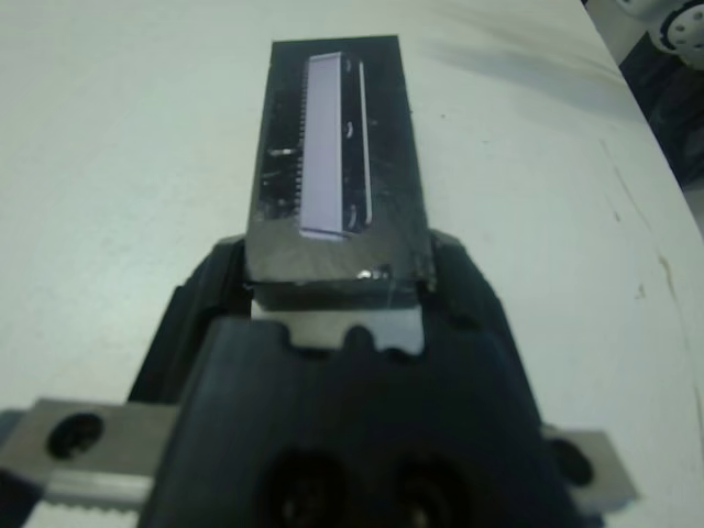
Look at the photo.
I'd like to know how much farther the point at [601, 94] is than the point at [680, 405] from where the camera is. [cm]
12.1 cm
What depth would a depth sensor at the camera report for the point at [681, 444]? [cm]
11.6 cm
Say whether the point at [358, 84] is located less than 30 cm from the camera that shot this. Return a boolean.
true
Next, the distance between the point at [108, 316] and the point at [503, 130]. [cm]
23.0 cm
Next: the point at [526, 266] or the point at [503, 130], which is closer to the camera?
the point at [526, 266]
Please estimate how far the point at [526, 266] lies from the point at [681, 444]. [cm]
8.7 cm
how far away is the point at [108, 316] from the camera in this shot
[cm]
11.5 cm
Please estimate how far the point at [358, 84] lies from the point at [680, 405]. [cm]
18.0 cm
